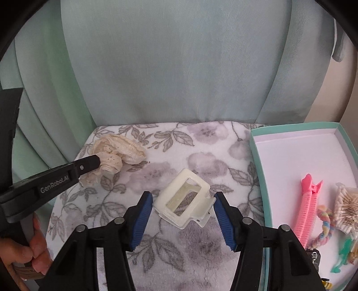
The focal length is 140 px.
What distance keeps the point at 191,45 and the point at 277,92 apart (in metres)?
0.159

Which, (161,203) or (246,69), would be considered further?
(246,69)

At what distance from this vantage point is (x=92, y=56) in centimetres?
15.4

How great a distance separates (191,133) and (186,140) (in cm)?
1.8

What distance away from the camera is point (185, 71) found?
0.615 ft

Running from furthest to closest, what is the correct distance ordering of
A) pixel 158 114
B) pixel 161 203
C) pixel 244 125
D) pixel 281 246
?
1. pixel 158 114
2. pixel 244 125
3. pixel 161 203
4. pixel 281 246

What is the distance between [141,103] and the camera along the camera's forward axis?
0.826ft

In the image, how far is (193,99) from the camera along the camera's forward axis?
23.2cm

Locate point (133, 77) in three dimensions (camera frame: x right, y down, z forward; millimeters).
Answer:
(-84, -141, 202)

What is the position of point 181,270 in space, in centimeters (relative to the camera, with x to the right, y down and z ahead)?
(0.1, 13.2, 12.2)

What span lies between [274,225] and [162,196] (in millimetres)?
142

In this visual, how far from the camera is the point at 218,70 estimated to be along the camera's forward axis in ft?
0.574

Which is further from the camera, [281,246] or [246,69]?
[246,69]

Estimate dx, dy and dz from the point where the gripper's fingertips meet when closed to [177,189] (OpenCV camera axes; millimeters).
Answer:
(-4, -7, -3)

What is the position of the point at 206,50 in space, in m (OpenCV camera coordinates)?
(0.036, -0.155, 0.151)

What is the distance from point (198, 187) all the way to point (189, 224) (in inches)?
2.43

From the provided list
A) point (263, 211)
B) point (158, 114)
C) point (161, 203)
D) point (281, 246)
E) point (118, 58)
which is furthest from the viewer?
point (158, 114)

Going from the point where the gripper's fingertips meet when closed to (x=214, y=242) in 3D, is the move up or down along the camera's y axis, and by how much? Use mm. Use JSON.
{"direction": "down", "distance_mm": 65}

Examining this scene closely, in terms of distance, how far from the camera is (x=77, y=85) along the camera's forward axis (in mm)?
214

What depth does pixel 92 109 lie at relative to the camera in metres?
0.273

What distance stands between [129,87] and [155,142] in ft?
0.390

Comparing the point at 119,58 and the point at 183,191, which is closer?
the point at 183,191

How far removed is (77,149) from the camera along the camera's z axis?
27.9 cm

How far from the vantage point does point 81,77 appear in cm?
19.0

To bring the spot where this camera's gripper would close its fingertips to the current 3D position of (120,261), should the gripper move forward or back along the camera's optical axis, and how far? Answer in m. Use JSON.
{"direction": "back", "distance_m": 0.084}

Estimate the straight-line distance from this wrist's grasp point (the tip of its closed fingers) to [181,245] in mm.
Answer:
71

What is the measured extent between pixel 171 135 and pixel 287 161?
0.213 m
